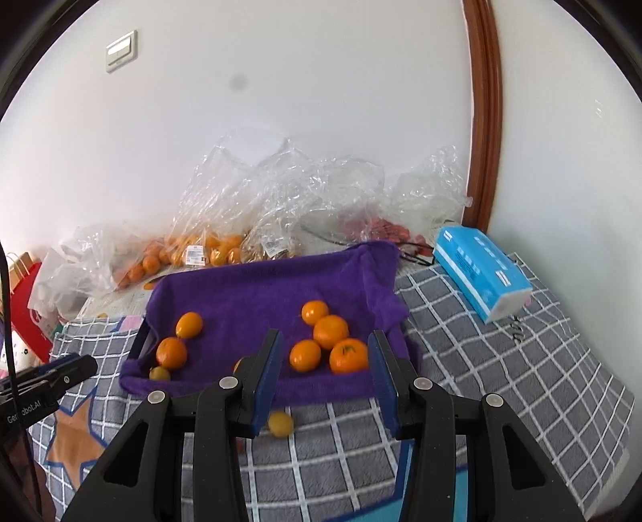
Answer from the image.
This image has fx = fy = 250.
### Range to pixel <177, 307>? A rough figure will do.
33cm.

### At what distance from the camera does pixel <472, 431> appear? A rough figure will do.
6cm.

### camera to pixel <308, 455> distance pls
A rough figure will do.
18cm.

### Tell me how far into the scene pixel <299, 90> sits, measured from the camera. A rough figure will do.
37cm.

